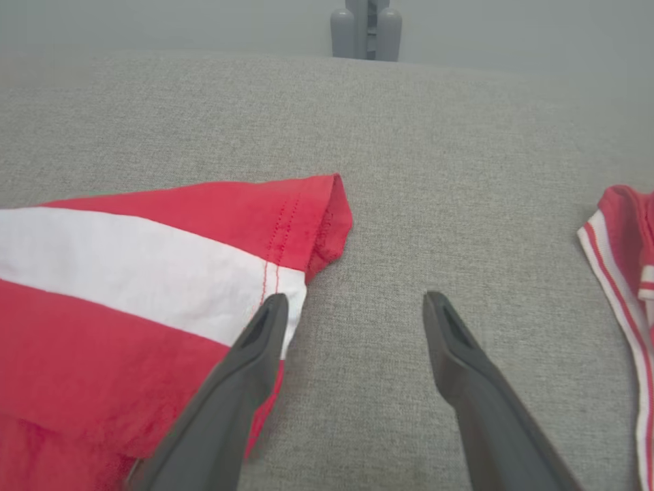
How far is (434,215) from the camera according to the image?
19.0 centimetres

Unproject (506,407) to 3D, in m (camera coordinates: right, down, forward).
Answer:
(0.036, 0.033, 0.066)

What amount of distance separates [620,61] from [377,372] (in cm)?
70.1

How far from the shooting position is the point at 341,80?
0.26 meters

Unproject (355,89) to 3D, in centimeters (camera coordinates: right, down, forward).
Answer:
(2.1, -11.8, 25.6)

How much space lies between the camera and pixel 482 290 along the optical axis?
0.548 ft

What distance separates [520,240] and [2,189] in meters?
0.31

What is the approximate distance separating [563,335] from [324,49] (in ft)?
1.94

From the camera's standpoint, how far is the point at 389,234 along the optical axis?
184 millimetres

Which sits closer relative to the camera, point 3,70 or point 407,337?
point 407,337

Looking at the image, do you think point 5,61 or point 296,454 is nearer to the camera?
point 296,454

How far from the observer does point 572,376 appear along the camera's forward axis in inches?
5.76

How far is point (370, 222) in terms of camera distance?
188mm

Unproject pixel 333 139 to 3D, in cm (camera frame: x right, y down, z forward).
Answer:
(0.4, -6.9, 22.4)

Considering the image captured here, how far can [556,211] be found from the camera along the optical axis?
0.19 meters

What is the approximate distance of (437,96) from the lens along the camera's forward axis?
0.821ft

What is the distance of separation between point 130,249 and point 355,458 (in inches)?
4.63

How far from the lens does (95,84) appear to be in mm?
269

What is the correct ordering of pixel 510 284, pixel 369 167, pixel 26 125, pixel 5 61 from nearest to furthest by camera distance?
pixel 510 284, pixel 369 167, pixel 26 125, pixel 5 61

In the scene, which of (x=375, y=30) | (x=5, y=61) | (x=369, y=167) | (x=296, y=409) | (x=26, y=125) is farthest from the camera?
(x=375, y=30)

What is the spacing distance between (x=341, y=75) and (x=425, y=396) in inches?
9.32

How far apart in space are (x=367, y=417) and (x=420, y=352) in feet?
0.12
